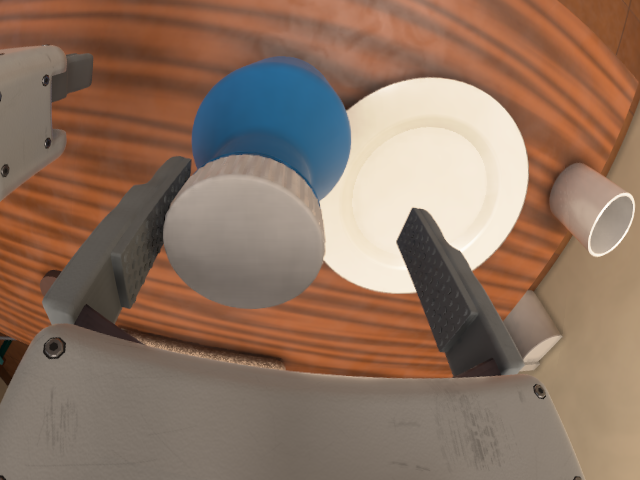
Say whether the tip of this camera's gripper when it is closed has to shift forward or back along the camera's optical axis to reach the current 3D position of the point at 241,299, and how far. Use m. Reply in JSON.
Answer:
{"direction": "back", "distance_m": 0.042}

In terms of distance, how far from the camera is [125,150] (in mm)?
280

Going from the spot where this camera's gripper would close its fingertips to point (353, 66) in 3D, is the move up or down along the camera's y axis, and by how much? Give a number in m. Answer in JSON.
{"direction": "up", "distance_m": 0.138}

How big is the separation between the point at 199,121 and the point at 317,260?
10.8 cm

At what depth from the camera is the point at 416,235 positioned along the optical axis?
139 mm

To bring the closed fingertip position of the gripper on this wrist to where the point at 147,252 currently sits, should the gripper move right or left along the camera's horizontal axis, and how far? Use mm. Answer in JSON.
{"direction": "left", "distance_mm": 48}

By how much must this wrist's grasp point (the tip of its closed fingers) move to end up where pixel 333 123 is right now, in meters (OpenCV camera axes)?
(0.015, -0.041, 0.007)

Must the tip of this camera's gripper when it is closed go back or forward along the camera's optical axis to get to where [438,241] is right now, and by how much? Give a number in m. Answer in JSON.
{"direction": "back", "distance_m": 0.018}

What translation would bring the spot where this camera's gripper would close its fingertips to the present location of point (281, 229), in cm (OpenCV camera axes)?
(-0.2, 1.4, -5.7)

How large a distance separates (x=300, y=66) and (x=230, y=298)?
0.431 feet

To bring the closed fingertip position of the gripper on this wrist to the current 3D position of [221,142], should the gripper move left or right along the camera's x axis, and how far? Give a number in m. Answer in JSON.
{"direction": "left", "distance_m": 0.033}

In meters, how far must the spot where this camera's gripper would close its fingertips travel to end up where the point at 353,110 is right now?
0.15

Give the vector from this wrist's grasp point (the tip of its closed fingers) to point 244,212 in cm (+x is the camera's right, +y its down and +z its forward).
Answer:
(-1.2, 1.0, -6.1)

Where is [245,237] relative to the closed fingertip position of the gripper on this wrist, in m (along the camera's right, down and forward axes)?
(-0.013, 0.017, -0.056)

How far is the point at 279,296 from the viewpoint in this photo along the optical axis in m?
0.10

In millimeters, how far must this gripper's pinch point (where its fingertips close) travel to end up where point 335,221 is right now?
185

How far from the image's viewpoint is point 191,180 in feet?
0.27

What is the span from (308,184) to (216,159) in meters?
0.03

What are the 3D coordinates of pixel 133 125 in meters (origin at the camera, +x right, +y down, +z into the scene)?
(-0.188, -0.115, 0.266)

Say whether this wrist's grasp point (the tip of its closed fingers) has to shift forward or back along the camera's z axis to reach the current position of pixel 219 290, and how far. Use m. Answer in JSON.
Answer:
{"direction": "back", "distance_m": 0.045}
